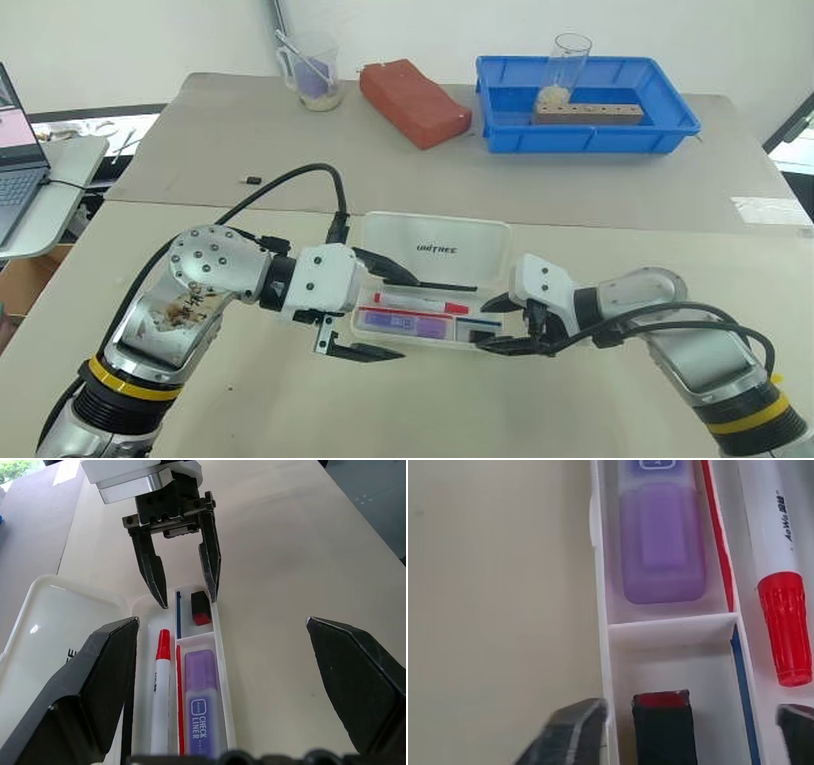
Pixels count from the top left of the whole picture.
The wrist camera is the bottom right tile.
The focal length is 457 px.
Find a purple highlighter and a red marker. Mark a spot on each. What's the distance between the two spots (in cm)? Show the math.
Purple highlighter: at (660, 503), depth ≈ 13.9 cm
Red marker: at (766, 516), depth ≈ 14.1 cm
Offset across the image ≈ 3.3 cm
Depth offset = 14.1 - 13.9 = 0.2 cm
Total distance = sqrt(offset across the image^2 + depth offset^2) = sqrt(3.3^2 + 0.2^2) = 3.3 cm
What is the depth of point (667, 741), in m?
0.112
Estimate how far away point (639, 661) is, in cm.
13.5
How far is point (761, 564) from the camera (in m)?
0.136
